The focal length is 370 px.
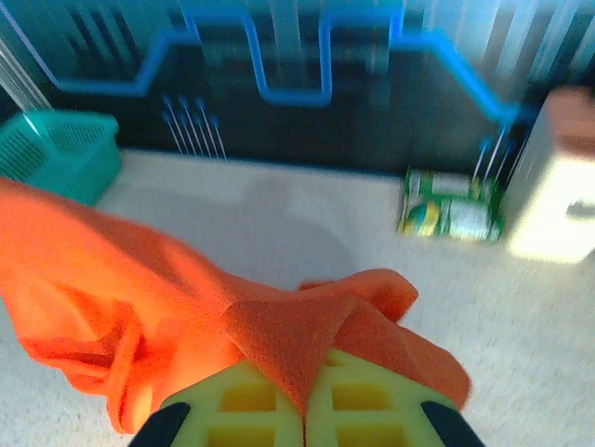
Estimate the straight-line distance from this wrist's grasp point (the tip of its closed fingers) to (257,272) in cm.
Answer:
51.2

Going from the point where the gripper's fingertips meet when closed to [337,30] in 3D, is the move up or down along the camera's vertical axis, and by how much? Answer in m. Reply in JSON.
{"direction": "up", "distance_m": 0.320}

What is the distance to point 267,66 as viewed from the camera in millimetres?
600

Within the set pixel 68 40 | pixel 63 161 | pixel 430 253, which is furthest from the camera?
pixel 63 161

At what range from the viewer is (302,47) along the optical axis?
1.831 ft

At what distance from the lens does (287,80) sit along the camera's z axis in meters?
0.609

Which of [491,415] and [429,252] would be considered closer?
[491,415]

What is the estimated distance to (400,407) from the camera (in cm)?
6.1

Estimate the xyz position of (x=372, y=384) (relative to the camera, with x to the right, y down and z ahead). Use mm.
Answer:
(14, 30, 70)

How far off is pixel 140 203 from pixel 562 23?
731 mm

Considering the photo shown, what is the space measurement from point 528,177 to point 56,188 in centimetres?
89.3

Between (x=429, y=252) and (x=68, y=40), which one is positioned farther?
(x=68, y=40)

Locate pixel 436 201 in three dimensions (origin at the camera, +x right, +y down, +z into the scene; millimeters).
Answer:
(232, -43, 613)

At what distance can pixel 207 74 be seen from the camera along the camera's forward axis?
64.4 centimetres

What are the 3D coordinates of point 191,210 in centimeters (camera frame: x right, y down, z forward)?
(-20.6, -3.1, 70.0)

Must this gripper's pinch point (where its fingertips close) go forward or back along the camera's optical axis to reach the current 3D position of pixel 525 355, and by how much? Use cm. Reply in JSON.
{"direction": "forward", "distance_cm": 38.2}

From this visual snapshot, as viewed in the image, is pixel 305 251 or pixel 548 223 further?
pixel 305 251

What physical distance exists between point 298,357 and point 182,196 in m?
0.693

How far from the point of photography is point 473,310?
520 mm

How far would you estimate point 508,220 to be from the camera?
1.873 feet

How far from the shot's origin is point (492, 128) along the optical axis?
1.887 ft

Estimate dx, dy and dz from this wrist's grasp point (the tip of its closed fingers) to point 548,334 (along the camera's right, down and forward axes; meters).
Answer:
(0.336, 0.111, 0.395)

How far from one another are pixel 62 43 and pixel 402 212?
70.1 cm

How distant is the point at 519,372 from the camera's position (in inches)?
18.23

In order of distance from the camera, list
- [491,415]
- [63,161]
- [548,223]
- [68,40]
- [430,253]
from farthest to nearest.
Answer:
[63,161] → [68,40] → [430,253] → [548,223] → [491,415]

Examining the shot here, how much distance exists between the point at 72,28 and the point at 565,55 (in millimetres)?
781

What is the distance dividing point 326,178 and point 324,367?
0.650 m
